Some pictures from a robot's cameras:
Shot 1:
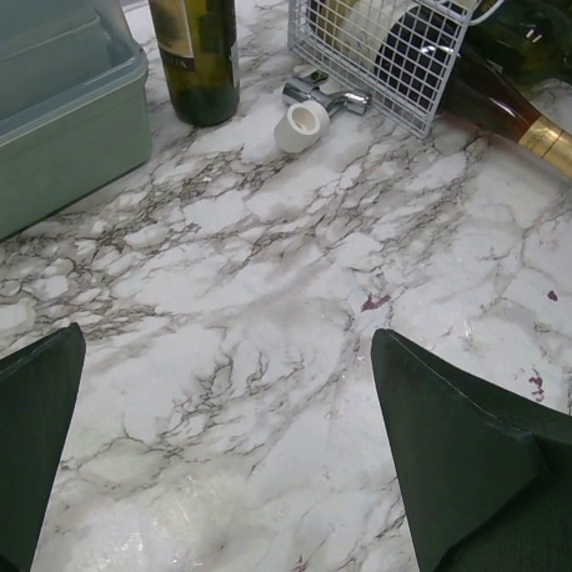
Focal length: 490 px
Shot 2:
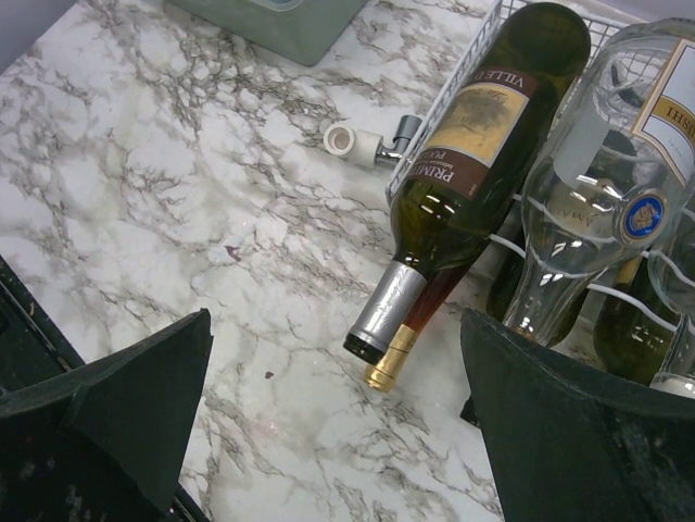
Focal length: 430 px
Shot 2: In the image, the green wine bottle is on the right.
